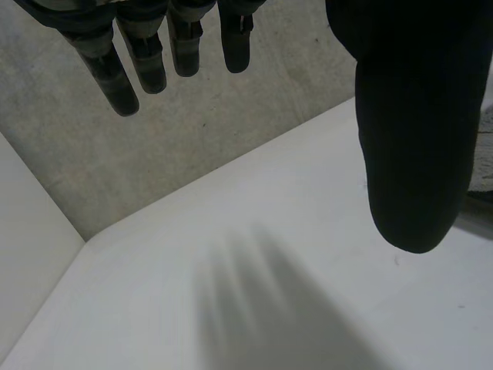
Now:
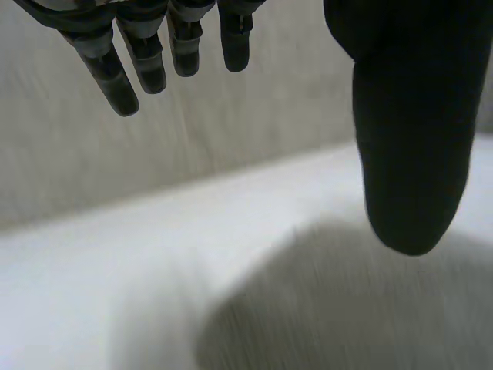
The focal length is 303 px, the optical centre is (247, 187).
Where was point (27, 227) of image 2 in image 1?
[172, 188]
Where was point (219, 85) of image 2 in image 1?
[305, 15]
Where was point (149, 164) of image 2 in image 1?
[257, 111]
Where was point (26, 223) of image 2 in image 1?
[171, 185]
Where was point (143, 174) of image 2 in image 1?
[254, 121]
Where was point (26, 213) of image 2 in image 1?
[169, 176]
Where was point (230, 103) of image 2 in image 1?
[320, 30]
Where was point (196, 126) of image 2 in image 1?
[292, 63]
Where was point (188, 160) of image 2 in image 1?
[291, 99]
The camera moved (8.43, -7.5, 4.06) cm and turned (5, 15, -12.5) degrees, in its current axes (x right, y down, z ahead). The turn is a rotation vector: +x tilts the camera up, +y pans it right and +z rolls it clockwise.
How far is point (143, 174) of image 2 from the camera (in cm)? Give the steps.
Same point in image 1: (254, 121)
Lens distortion: small
Without the rotation = (254, 121) rotated by (-5, -15, 12.5) degrees = (186, 141)
Parallax in x = 186 - 143 = 43 px
Pixels from centre = 186 - 247 = -61 px
Depth = (focal length * move right - pixels from centre * move ahead) / parallax = (303 * 8.43 - (-61) * 4.06) / 43 = (2554.29 - (-247.66)) / 43 = 2801.95 / 43 = 65.2 cm
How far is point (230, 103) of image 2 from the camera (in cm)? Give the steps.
Same point in image 1: (320, 30)
Lens distortion: small
Without the rotation = (320, 30) rotated by (-5, -15, 12.5) degrees = (266, 77)
Parallax in x = 266 - 230 = 36 px
Pixels from centre = 266 - 247 = 19 px
Depth = (focal length * move right - pixels from centre * move ahead) / parallax = (303 * 8.43 - 19 * 4.06) / 36 = (2554.29 - 77.14) / 36 = 2477.15 / 36 = 68.8 cm
